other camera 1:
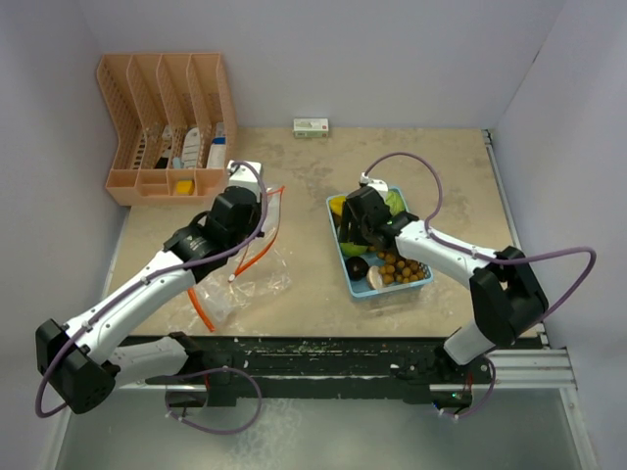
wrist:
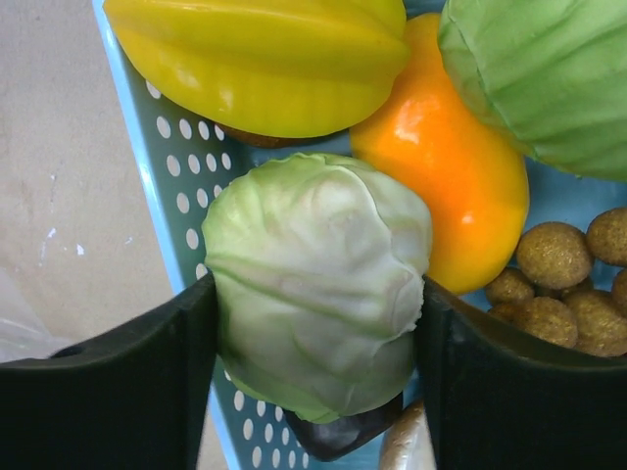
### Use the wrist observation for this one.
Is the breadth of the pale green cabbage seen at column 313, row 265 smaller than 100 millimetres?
yes

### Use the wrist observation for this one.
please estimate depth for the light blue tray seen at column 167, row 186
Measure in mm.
~142 millimetres

